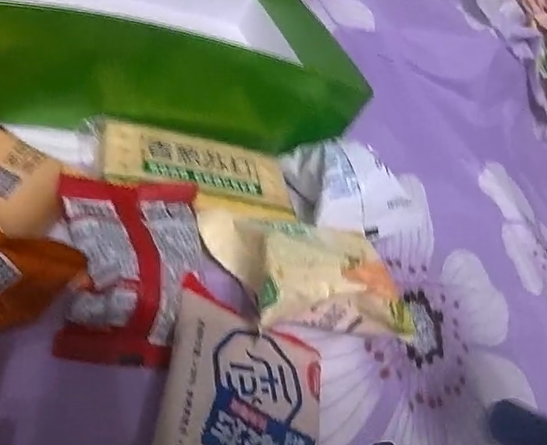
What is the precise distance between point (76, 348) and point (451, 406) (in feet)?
0.647

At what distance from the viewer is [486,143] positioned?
0.614 metres

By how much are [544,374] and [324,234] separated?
246 mm

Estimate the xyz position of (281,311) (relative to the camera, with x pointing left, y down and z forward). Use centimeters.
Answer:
(-0.3, 3.2, 17.4)

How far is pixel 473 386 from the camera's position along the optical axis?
0.261 m

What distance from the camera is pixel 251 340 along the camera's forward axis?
179 millimetres

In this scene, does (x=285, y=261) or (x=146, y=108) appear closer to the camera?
(x=285, y=261)

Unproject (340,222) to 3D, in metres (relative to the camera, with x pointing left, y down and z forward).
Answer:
(-0.035, -0.001, 0.248)

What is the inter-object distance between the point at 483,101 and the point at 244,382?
64.0cm

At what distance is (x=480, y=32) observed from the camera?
616mm

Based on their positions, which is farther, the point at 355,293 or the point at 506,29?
the point at 506,29

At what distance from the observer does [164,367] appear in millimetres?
169

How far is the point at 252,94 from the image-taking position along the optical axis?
247 mm

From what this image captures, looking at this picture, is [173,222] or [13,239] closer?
[13,239]

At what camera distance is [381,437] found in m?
0.199

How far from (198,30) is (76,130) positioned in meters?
0.195

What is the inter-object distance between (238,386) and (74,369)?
0.059 meters

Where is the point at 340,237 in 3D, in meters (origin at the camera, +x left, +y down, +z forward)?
(-0.030, 0.006, 0.216)

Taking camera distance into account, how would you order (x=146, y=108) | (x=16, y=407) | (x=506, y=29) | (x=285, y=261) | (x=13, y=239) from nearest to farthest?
(x=13, y=239) < (x=16, y=407) < (x=285, y=261) < (x=146, y=108) < (x=506, y=29)

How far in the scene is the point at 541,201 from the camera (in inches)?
25.70

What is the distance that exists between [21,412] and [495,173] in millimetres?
551

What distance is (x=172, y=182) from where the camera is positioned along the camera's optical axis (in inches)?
8.52

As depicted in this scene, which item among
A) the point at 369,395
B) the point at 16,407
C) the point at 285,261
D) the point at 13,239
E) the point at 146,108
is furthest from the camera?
the point at 146,108
